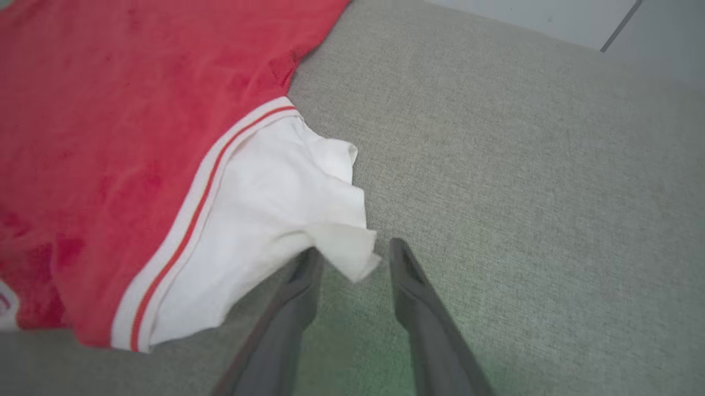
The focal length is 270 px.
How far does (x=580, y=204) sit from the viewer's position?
16.4 cm

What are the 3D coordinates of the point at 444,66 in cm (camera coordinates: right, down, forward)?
(7.6, -10.8, 22.3)

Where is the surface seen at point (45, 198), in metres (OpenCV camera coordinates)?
(-0.155, 0.000, 0.131)

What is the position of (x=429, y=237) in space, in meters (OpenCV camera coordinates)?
(0.043, 0.022, 0.150)

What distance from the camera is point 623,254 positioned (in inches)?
5.89

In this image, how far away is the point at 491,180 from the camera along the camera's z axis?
0.168m

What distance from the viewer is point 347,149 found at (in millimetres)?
158

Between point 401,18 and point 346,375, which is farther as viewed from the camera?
point 401,18

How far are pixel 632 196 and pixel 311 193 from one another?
0.667 ft

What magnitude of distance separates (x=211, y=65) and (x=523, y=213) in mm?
216

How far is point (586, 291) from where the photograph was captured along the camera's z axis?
14.0cm

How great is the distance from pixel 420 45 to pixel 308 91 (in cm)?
11.4

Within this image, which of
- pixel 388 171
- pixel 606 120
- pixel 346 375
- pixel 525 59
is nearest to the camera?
pixel 346 375

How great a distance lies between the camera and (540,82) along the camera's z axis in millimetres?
223

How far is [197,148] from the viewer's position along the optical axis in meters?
0.146

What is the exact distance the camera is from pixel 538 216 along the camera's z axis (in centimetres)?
15.8

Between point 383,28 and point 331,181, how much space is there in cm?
19.1

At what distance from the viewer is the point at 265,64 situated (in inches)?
7.14

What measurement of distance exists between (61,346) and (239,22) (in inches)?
9.16

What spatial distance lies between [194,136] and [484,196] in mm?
169

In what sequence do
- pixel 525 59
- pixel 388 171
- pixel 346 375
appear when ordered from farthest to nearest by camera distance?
pixel 525 59 > pixel 388 171 > pixel 346 375

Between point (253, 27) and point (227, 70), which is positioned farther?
point (253, 27)

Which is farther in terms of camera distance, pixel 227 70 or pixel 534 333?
pixel 227 70
